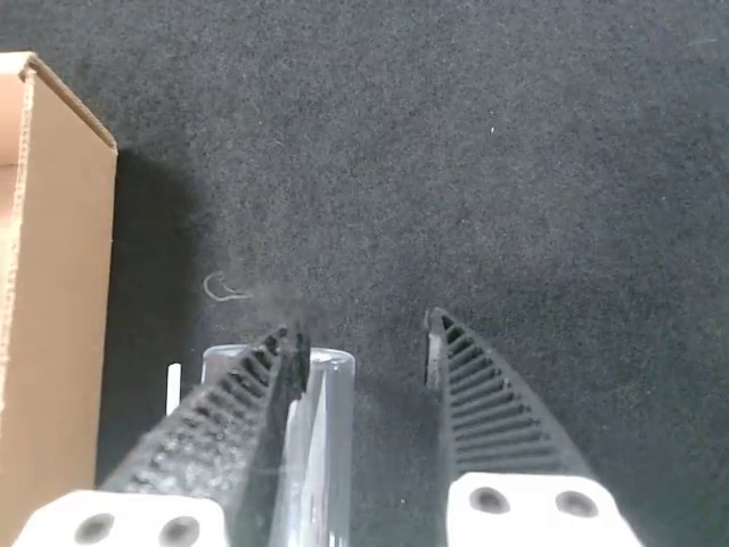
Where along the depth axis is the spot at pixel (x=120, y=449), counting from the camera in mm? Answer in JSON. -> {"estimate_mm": 164}
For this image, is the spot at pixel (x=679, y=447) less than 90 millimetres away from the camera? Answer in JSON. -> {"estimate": false}
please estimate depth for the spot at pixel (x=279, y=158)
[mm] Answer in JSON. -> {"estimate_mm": 181}
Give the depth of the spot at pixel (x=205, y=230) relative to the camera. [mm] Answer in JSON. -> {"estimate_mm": 178}
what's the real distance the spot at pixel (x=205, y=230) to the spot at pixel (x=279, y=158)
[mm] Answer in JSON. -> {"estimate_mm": 36}
